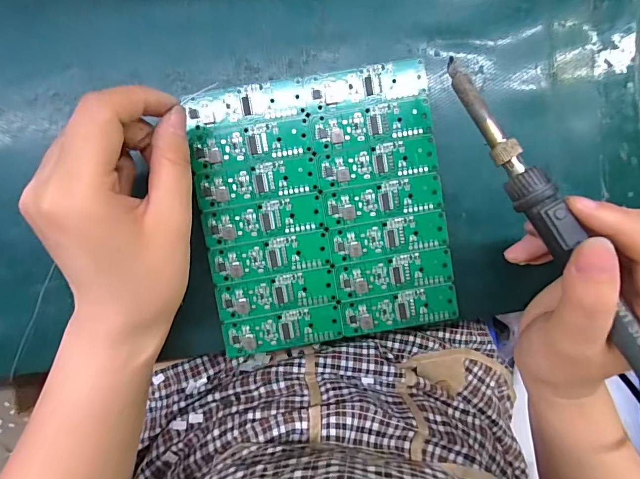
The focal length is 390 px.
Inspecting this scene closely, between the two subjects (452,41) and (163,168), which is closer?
(163,168)

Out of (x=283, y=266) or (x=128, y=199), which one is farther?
(x=283, y=266)

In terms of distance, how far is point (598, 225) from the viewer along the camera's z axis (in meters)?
0.162

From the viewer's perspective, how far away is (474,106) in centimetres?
18.1

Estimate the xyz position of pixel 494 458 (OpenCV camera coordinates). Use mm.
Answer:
(151, 190, 335)

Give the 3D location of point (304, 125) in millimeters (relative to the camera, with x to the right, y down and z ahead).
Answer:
(-8, -64, 217)

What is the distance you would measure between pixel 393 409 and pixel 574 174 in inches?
8.45

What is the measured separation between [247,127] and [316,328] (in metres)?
0.122

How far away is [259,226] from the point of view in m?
0.221

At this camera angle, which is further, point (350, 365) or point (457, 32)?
point (350, 365)

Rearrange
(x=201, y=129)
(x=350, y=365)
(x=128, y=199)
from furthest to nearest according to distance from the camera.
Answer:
(x=350, y=365) → (x=201, y=129) → (x=128, y=199)

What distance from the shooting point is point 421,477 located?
0.640 feet

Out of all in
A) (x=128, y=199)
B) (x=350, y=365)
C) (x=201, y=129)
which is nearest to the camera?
(x=128, y=199)

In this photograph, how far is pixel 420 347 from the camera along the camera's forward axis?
35.2 cm

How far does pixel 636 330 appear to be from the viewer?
0.166 metres

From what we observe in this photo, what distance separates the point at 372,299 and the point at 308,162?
88 millimetres

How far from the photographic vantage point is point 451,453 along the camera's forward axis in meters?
0.298

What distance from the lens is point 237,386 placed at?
0.322 meters

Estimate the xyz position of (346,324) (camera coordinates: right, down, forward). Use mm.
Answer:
(16, 50, 227)

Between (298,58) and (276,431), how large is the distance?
0.834ft

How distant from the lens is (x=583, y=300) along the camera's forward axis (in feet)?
0.525

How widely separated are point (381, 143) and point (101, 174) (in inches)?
5.56

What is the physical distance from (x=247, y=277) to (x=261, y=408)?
138mm
